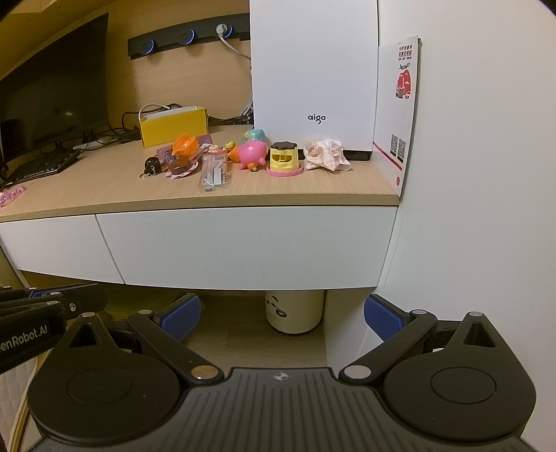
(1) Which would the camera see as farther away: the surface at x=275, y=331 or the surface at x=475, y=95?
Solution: The surface at x=275, y=331.
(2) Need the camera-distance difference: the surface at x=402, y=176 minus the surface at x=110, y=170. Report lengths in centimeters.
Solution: Roughly -16.6 cm.
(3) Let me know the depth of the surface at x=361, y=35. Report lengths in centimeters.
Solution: Roughly 31.1 cm.
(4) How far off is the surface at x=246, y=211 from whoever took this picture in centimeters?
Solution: Roughly 33.9 cm.
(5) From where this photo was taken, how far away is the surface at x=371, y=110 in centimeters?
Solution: Roughly 38.4 cm.
